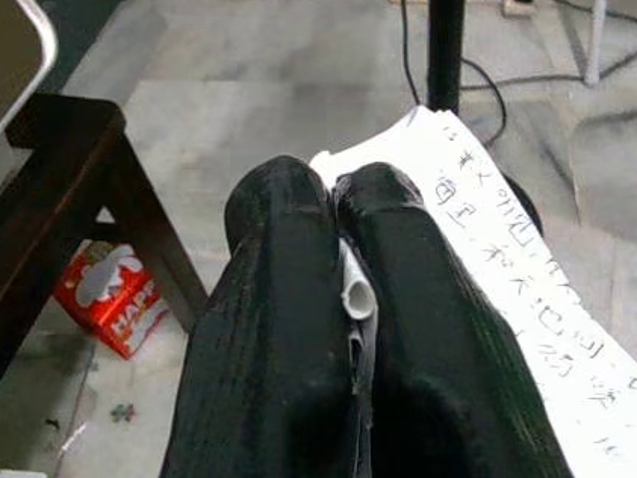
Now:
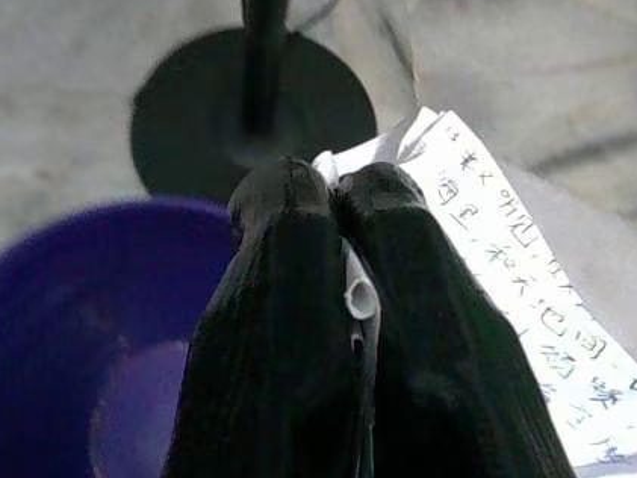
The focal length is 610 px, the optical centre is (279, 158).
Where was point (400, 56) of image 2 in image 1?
[560, 173]
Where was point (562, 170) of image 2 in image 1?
out of view
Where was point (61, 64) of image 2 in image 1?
hidden
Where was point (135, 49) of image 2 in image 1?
hidden
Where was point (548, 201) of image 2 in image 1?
out of view
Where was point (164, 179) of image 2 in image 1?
hidden
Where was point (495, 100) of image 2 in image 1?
out of view
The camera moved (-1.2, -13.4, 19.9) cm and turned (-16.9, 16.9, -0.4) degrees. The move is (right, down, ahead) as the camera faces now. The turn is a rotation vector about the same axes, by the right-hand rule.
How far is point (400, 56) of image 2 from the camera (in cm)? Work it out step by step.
In image 1: (560, 173)
Lens distortion: small
With the camera's turn undone = (560, 173) rotated by (16.9, -16.9, 0.4) degrees = (368, -4)
Parallax in y = -4 - 56 = -60 px
Pixels from centre = -4 - 158 = -162 px
Depth = (focal length · move down - pixels from centre · move ahead) / parallax = (610 · (-13.4) - (-162) · 19.9) / (-60) = (-8174 - (-3223.8)) / (-60) = -4950.2 / (-60) = 82.5 cm
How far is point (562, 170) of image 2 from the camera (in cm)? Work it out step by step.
In image 1: out of view, so can't triangulate
Depth ≈ 78.8 cm
